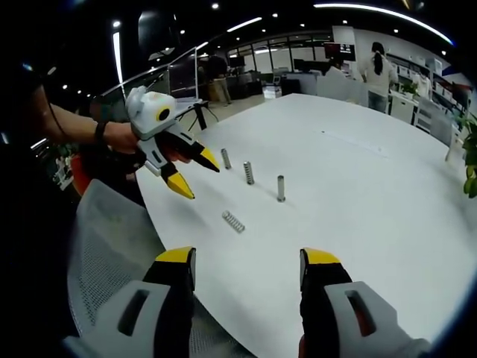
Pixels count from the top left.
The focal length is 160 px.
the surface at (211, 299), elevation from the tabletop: 0 mm
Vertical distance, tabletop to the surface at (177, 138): 151 mm
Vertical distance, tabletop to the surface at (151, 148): 163 mm
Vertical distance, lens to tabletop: 236 mm
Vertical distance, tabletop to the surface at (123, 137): 197 mm
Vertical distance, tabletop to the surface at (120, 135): 203 mm
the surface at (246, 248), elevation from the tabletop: 0 mm
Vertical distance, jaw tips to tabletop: 108 mm
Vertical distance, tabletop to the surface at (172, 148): 136 mm
